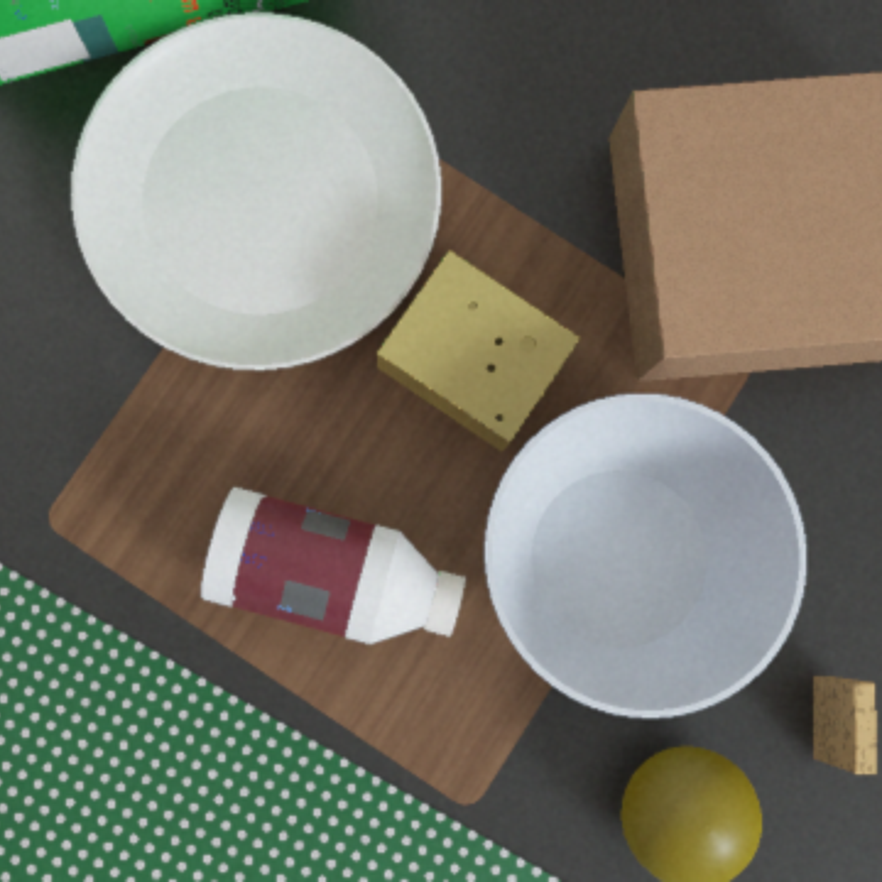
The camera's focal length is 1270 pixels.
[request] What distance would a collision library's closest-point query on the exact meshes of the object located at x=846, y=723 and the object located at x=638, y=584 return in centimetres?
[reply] About 4.4 centimetres
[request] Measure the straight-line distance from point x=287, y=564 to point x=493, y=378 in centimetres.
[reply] About 13.8 centimetres
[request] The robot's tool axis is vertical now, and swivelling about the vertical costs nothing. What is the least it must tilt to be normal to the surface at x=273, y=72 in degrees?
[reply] About 24 deg
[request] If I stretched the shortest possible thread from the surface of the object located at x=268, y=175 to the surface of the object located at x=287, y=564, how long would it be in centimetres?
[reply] About 6.2 centimetres
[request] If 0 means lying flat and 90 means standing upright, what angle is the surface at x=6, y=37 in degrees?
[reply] About 90 deg
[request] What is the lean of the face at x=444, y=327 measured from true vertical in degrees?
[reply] About 90 deg
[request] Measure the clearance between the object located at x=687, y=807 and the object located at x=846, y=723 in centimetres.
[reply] About 4.3 centimetres
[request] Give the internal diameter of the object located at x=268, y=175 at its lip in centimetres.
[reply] About 18.8 centimetres
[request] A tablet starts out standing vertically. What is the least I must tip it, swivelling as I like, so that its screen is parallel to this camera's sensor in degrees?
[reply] About 82 deg
